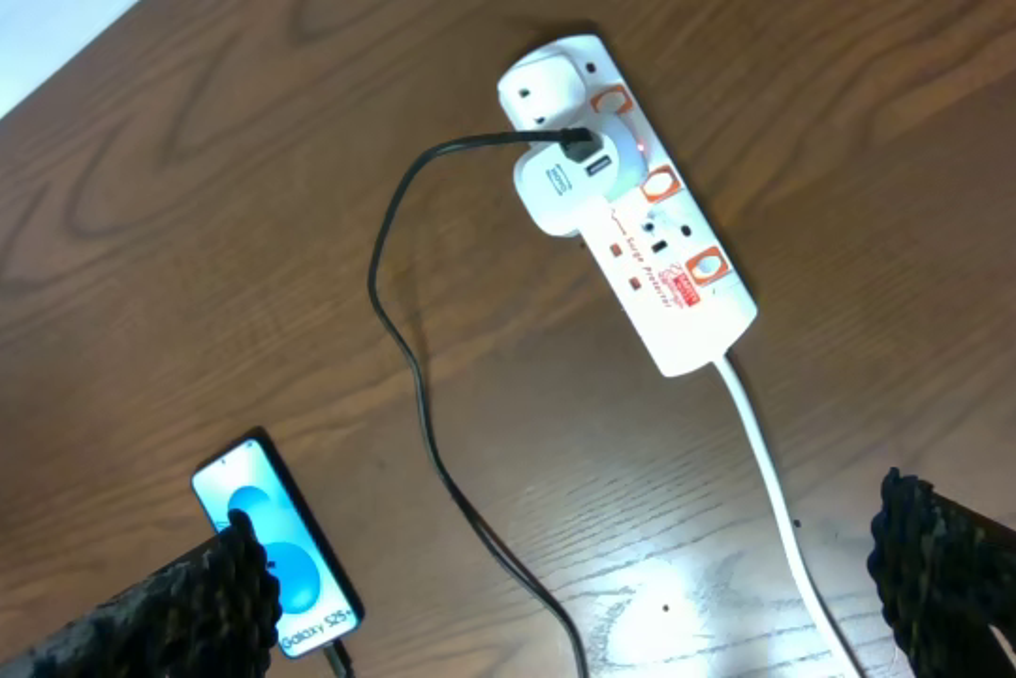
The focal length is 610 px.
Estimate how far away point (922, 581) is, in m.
0.083
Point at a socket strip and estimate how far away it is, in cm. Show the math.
Location: (655, 245)
Edge pixels: (575, 234), (678, 173)
Size in the image = √((678 - 575)² + (234 - 173)²) = 120 px
Actual size ≈ 6.8 cm
Depth = focal length · actual size / size in the image = 610 · 6.8 / 120 = 34.6 cm
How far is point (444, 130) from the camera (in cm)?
39.8
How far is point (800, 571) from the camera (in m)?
0.363
